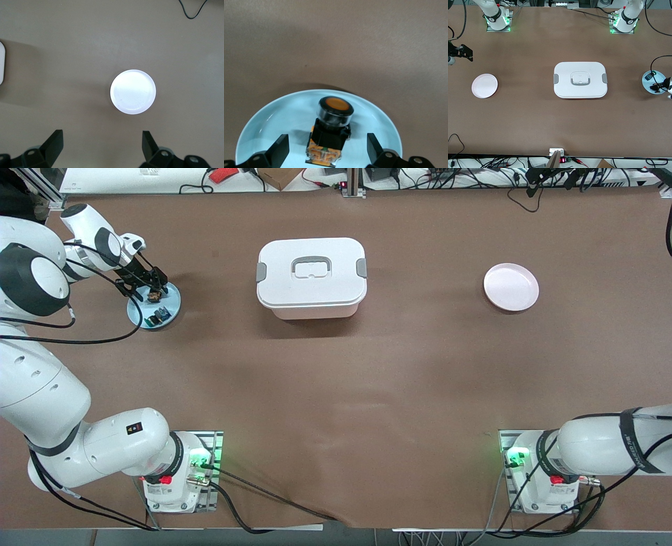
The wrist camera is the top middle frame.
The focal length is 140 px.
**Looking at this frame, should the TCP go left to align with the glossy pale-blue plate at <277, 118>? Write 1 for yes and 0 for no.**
1

